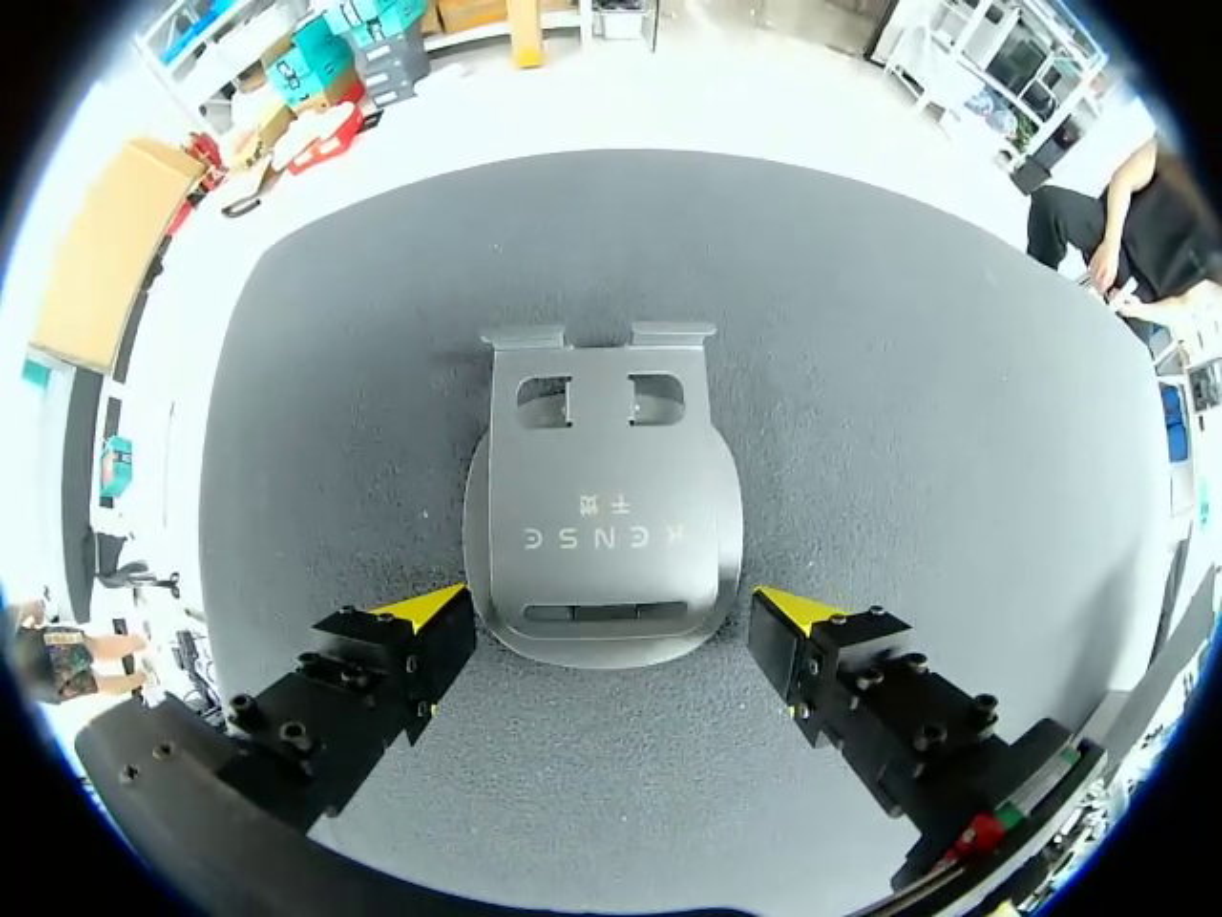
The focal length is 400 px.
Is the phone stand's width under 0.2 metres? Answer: Yes
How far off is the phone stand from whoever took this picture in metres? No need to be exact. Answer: 0.10
